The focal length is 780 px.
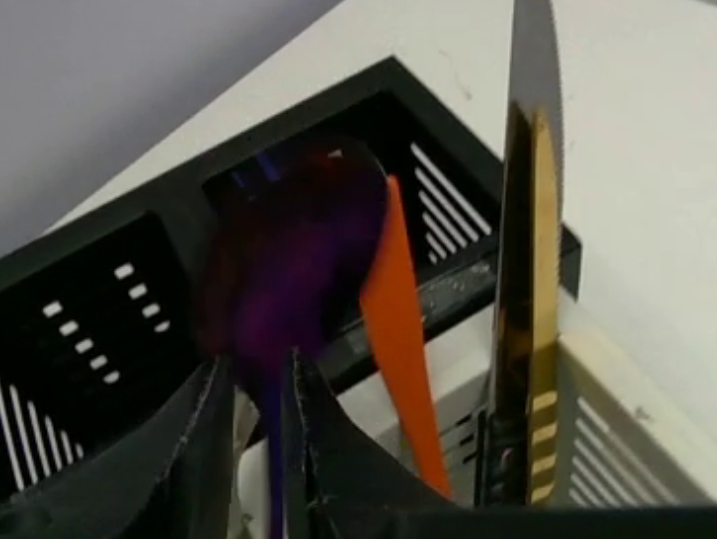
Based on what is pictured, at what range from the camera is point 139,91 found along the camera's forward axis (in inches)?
19.03

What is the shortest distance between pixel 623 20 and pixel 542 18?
324mm

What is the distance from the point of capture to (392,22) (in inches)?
19.97

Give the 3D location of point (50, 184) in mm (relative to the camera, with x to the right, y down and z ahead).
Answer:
(-191, -53, 469)

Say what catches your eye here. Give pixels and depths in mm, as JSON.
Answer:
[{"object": "orange knife", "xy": [396, 324], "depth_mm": 185}, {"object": "gold-handled knife", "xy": [532, 247], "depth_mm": 188}, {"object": "purple spoon", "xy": [291, 267], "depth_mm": 163}, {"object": "white caddy", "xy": [637, 425], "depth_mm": 188}, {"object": "black caddy", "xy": [83, 324], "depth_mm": 274}]

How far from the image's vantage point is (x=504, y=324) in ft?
0.642

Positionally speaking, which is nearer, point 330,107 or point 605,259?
point 330,107

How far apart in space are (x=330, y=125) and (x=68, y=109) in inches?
9.86

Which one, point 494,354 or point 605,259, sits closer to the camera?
point 494,354

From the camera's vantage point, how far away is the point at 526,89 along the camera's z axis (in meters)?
0.184

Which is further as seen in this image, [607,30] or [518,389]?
[607,30]

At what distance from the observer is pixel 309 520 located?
0.077 metres

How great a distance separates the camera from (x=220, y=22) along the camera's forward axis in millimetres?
501

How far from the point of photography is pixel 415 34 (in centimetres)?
49.5

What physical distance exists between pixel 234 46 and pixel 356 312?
375 mm

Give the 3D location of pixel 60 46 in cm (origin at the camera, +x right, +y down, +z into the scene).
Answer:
(-17.0, -12.7, 43.1)

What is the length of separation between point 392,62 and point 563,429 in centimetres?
14.2

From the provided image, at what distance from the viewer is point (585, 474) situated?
0.715ft
